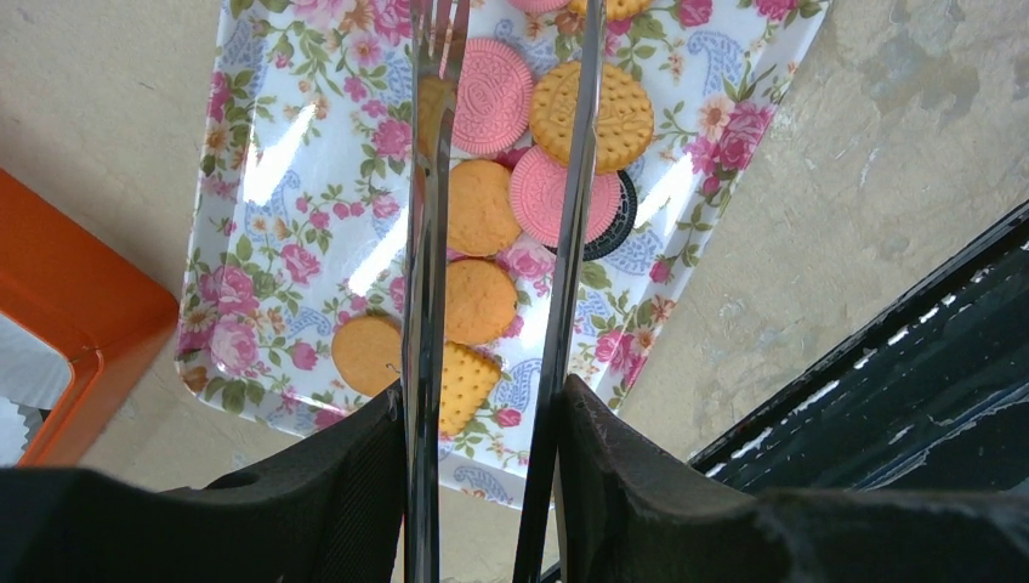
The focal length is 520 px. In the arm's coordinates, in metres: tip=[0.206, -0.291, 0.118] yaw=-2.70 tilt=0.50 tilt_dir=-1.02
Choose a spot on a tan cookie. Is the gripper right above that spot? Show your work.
Tan cookie: pixel (481, 288)
Where the gripper would land: (516, 284)
Gap right in the image: about -0.016 m
Gap up in the image: about -0.003 m
Image right, in the arm's axes = (cos(yaw), sin(yaw)) = (cos(-2.70), sin(-2.70)) = (-0.904, -0.427)
Image up, in the arm's axes = (-sin(yaw), cos(yaw)) = (0.427, -0.904)
Move = gap right * image right + gap up * image up = -0.016 * (-0.904, -0.427) + (-0.003) * (0.427, -0.904) = (0.013, 0.010) m
New position = tip + move = (0.206, -0.291) + (0.013, 0.010) = (0.219, -0.281) m
Length of the move = sqrt(0.013^2 + 0.010^2) = 0.016 m
Lined up (within 0.02 m)? 0.016 < 0.02, so yes
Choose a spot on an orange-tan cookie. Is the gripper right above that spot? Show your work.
Orange-tan cookie: pixel (483, 230)
Where the gripper would land: (516, 284)
Gap right in the image: about -0.014 m
Gap up in the image: about 0.024 m
Image right, in the arm's axes = (cos(yaw), sin(yaw)) = (cos(-2.70), sin(-2.70)) = (-0.904, -0.427)
Image up, in the arm's axes = (-sin(yaw), cos(yaw)) = (0.427, -0.904)
Move = gap right * image right + gap up * image up = -0.014 * (-0.904, -0.427) + 0.024 * (0.427, -0.904) = (0.023, -0.016) m
New position = tip + move = (0.206, -0.291) + (0.023, -0.016) = (0.229, -0.307) m
Length of the move = sqrt(0.023^2 + (-0.016)^2) = 0.028 m
Lined up (within 0.02 m)? 0.028 >= 0.02, so no
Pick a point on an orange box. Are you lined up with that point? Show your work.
Orange box: pixel (80, 298)
Where the gripper would land: (516, 284)
Gap right in the image: about -0.186 m
Gap up in the image: about -0.003 m
Image right, in the arm's axes = (cos(yaw), sin(yaw)) = (cos(-2.70), sin(-2.70)) = (-0.904, -0.427)
Image up, in the arm's axes = (-sin(yaw), cos(yaw)) = (0.427, -0.904)
Move = gap right * image right + gap up * image up = -0.186 * (-0.904, -0.427) + (-0.003) * (0.427, -0.904) = (0.167, 0.082) m
New position = tip + move = (0.206, -0.291) + (0.167, 0.082) = (0.373, -0.209) m
Length of the move = sqrt(0.167^2 + 0.082^2) = 0.186 m
Lined up (within 0.02 m)? 0.186 >= 0.02, so no
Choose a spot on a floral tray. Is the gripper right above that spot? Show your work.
Floral tray: pixel (301, 193)
Where the gripper would land: (516, 284)
Gap right in the image: about -0.098 m
Gap up in the image: about 0.039 m
Image right, in the arm's axes = (cos(yaw), sin(yaw)) = (cos(-2.70), sin(-2.70)) = (-0.904, -0.427)
Image up, in the arm's axes = (-sin(yaw), cos(yaw)) = (0.427, -0.904)
Move = gap right * image right + gap up * image up = -0.098 * (-0.904, -0.427) + 0.039 * (0.427, -0.904) = (0.105, 0.007) m
New position = tip + move = (0.206, -0.291) + (0.105, 0.007) = (0.311, -0.284) m
Length of the move = sqrt(0.105^2 + 0.007^2) = 0.105 m
Lined up (within 0.02 m)? 0.105 >= 0.02, so no
